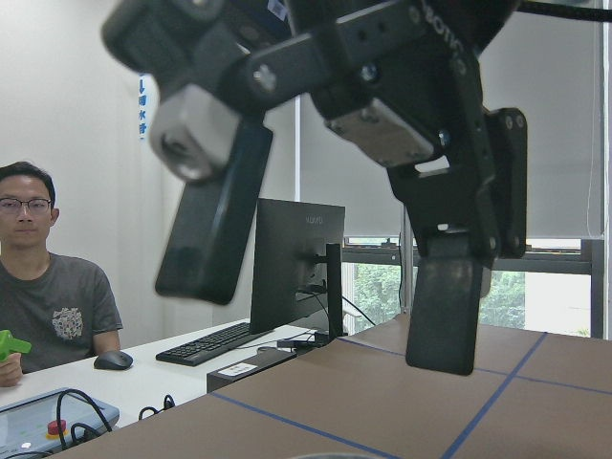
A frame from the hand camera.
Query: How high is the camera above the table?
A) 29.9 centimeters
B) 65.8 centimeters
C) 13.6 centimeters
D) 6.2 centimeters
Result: A
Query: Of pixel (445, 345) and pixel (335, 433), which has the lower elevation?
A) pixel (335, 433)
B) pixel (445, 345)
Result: A
